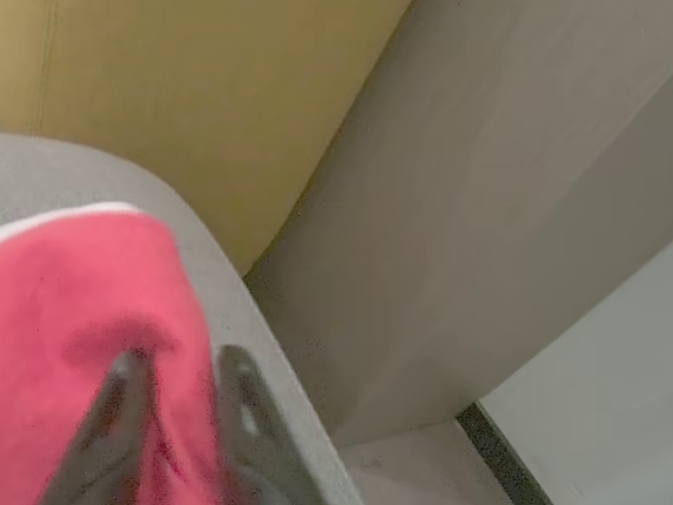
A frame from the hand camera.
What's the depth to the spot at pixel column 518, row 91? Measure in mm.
486
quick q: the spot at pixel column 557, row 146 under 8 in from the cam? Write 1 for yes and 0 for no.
0
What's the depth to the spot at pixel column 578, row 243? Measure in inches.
21
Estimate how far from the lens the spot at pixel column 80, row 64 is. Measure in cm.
38
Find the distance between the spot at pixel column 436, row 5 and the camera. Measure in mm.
528
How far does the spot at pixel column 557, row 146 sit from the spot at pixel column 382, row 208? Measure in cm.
16
